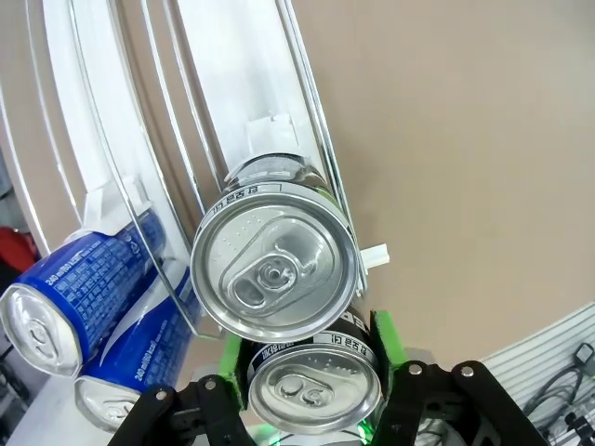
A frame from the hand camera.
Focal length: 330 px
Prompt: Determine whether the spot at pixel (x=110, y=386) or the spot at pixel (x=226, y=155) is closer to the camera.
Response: the spot at pixel (x=110, y=386)

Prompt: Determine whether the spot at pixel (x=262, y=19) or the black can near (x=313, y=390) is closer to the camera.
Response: the black can near (x=313, y=390)

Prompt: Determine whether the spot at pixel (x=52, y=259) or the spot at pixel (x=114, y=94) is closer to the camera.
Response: the spot at pixel (x=52, y=259)

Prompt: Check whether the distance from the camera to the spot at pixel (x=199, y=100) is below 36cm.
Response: yep

